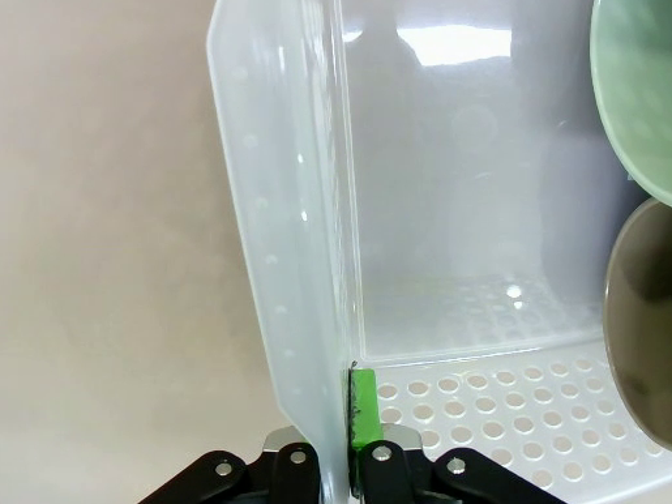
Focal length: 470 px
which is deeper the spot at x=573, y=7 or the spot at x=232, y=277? Farther: the spot at x=232, y=277
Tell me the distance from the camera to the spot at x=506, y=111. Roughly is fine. Roughly 14 cm.
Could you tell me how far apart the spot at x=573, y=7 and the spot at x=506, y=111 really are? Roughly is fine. Looks like 4 cm.
